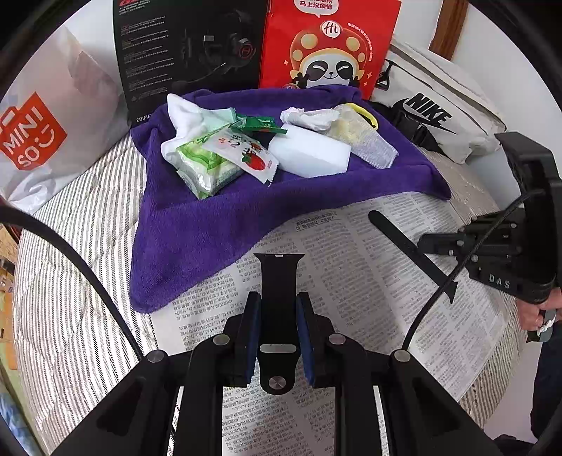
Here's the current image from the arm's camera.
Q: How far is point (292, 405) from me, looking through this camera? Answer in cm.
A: 11.9 cm
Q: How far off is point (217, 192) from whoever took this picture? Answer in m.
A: 0.196 m
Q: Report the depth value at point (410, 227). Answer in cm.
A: 21.2 cm
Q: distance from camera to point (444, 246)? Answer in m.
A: 0.160 m
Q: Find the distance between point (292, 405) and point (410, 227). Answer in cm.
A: 21.4 cm
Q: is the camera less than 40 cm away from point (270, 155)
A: Yes
